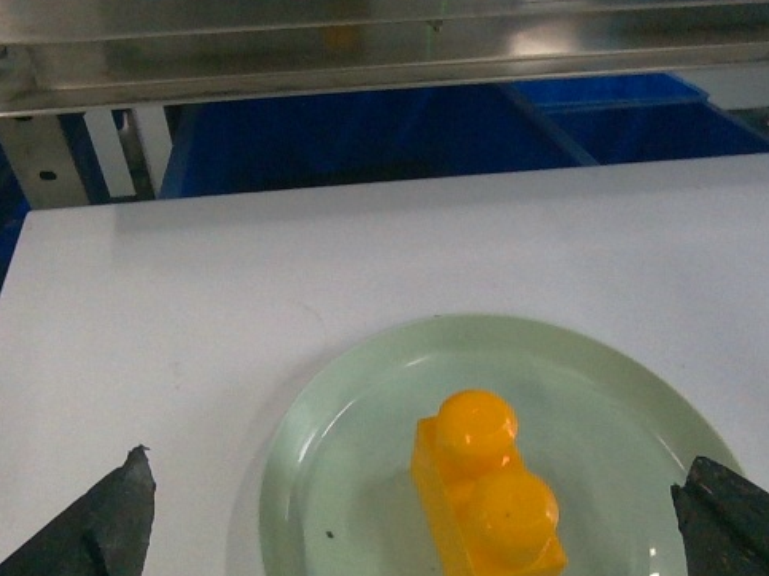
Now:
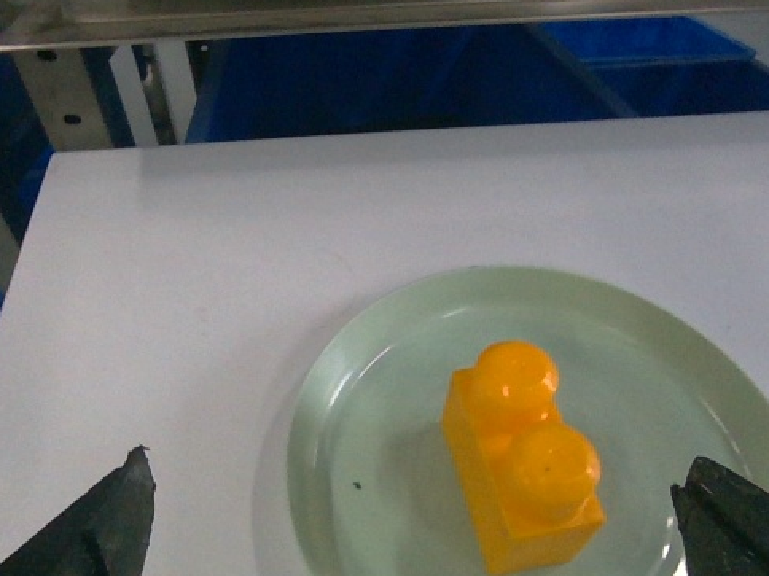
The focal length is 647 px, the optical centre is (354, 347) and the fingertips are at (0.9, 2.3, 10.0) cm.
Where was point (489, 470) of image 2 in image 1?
[454, 517]
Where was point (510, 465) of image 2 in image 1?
[473, 511]
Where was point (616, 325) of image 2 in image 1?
[576, 369]
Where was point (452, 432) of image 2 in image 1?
[420, 479]
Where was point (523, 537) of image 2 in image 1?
out of view
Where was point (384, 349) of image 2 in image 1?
[353, 398]
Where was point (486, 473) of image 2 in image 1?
[452, 519]
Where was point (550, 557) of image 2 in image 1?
out of view
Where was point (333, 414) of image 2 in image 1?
[305, 465]
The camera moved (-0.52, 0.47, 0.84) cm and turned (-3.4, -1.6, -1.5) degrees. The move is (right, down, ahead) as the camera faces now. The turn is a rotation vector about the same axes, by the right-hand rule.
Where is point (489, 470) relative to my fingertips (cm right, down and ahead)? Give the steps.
Match in image 1: (454, 517)
Lens distortion: small
Corrected for the turn = (454, 517) rotated by (3.4, 1.6, 1.5) degrees = (467, 480)
Shift in x = 467 - 489 = -22 px
Pixels from centre = 467 - 354 = 113 px
Depth = (focal length * move right - pixels from centre * move ahead) / shift = (647 * (-0.52) - 113 * 0.84) / (-22) = (-336.44 - 94.92) / (-22) = -431.36 / (-22) = 19.6 cm
Right of the camera = (x - centre x) * depth / focal length = (489 - 354) * 19.6 / 647 = 4.1 cm
Down from the camera = (y - centre y) * depth / focal length = (470 - 347) * 19.6 / 647 = 3.7 cm
Offset = (right, down, depth) - fingertips = (4.1, 3.7, 19.6) - (0.9, 2.3, 10.0) = (3.2, 1.4, 9.6) cm
Is that point where the fingertips would close? no
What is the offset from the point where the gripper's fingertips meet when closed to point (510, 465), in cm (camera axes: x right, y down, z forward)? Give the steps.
Match in image 1: (473, 511)
Lens distortion: small
Corrected for the turn = (473, 511) rotated by (3.4, 1.6, 1.5) degrees = (486, 475)
Shift in x = 486 - 510 = -24 px
Pixels from centre = 486 - 354 = 132 px
Depth = (focal length * move right - pixels from centre * move ahead) / shift = (647 * (-0.52) - 132 * 0.84) / (-24) = (-336.44 - 110.88) / (-24) = -447.32 / (-24) = 18.6 cm
Right of the camera = (x - centre x) * depth / focal length = (510 - 354) * 18.6 / 647 = 4.5 cm
Down from the camera = (y - centre y) * depth / focal length = (465 - 347) * 18.6 / 647 = 3.4 cm
Offset = (right, down, depth) - fingertips = (4.5, 3.4, 18.6) - (0.9, 2.3, 10.0) = (3.6, 1.1, 8.6) cm
Is that point where the fingertips would close? no
